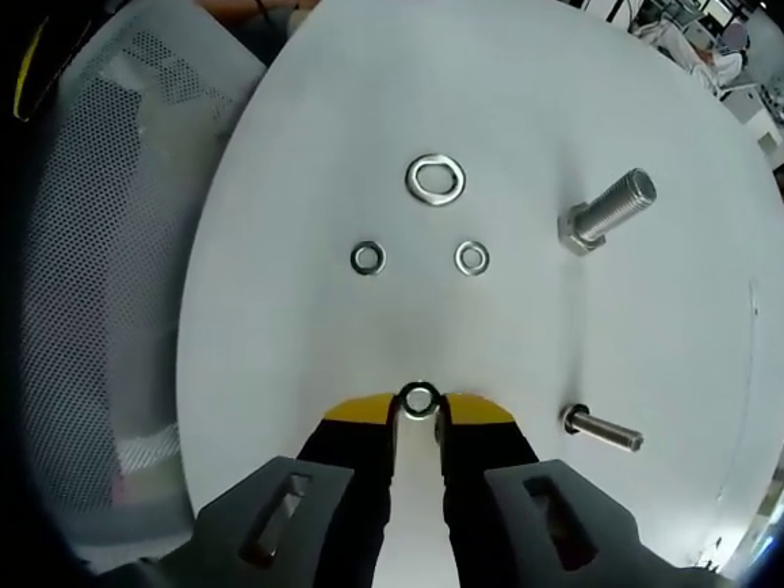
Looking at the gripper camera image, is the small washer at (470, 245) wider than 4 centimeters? No.
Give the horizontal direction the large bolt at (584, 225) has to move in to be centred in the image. Left.
